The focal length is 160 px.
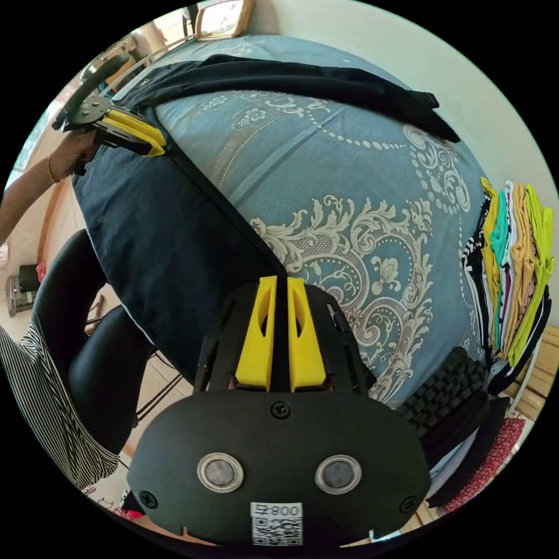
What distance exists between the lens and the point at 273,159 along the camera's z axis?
0.24 metres

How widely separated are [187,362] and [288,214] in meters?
0.32

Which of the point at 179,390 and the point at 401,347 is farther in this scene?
the point at 179,390

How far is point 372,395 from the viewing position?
0.27m

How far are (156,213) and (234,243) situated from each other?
0.562 feet

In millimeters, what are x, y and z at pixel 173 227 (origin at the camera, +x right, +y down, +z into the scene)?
(-187, -96, 237)

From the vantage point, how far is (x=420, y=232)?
0.25 metres

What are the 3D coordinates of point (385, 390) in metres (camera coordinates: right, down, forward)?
(0.228, 0.235, 0.271)

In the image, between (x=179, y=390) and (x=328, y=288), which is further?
(x=179, y=390)

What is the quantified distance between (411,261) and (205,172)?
0.42m

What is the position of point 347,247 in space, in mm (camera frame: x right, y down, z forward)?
(110, -60, 255)

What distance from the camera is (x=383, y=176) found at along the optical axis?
0.808ft

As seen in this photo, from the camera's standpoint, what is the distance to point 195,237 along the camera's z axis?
24.0 cm

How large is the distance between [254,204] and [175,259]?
0.531ft

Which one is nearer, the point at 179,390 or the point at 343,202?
the point at 343,202

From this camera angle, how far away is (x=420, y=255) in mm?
254

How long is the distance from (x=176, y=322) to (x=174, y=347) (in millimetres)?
52

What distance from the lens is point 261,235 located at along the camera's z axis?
25.3 centimetres

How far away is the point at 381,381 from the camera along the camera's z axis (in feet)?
0.88

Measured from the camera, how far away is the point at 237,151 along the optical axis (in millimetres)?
243

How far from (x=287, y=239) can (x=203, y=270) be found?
0.468 feet
